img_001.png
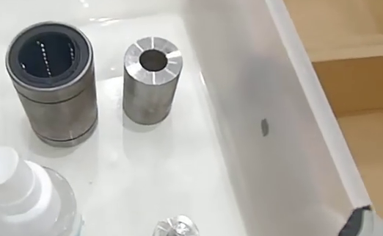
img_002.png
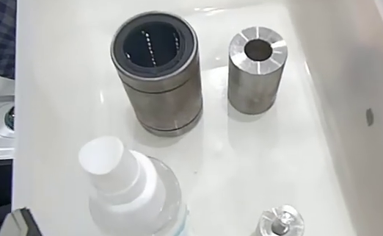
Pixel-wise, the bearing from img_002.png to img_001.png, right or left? left
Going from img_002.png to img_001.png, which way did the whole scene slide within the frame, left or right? left
